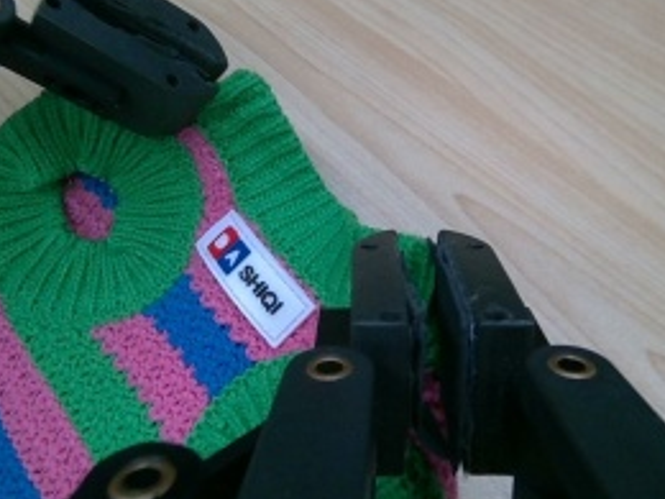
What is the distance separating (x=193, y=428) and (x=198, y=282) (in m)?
0.041

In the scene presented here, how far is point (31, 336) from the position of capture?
0.139 m

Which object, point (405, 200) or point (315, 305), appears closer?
point (315, 305)

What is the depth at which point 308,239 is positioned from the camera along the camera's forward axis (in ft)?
0.476

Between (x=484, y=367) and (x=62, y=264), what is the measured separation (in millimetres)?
125

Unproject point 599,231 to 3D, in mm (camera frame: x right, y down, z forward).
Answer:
(89, -6, 179)

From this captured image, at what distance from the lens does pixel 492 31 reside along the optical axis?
236mm

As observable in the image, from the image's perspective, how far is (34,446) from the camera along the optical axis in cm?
11.8

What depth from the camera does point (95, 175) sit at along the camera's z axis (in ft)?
0.557

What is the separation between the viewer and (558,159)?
196 mm

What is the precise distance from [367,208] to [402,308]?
112 mm

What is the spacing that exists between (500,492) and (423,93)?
0.146 metres

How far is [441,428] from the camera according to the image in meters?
0.088

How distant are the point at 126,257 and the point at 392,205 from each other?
85 millimetres

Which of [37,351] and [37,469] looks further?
[37,351]

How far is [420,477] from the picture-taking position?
0.289ft

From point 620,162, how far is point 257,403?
15.6 centimetres

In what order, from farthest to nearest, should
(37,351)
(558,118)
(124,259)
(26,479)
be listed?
(558,118) > (124,259) > (37,351) > (26,479)

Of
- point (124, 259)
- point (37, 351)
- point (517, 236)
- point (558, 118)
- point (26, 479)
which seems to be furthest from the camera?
point (558, 118)

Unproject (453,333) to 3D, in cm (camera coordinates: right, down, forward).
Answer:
(1.8, 1.3, 8.2)

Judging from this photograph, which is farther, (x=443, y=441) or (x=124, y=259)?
(x=124, y=259)

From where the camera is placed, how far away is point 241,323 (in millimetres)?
136

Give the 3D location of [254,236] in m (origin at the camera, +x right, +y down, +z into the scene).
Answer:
(-0.020, -0.003, 0.148)
